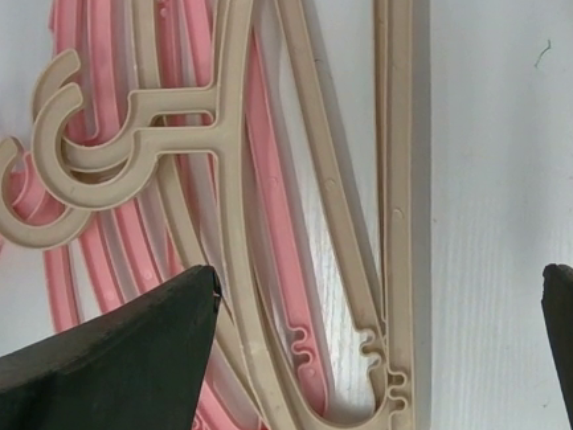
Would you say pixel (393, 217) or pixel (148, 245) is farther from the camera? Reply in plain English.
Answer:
Checking pixel (393, 217) against pixel (148, 245), the farther from the camera turns out to be pixel (148, 245).
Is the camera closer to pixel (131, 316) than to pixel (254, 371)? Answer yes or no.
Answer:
yes
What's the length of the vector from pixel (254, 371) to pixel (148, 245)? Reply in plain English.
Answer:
From pixel (254, 371) to pixel (148, 245) it is 104 millimetres.
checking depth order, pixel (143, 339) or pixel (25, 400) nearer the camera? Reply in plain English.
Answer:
Of the two, pixel (143, 339) and pixel (25, 400), the one nearest the camera is pixel (25, 400).
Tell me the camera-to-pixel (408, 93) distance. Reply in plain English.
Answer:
From where the picture was taken, pixel (408, 93) is about 311 millimetres away.
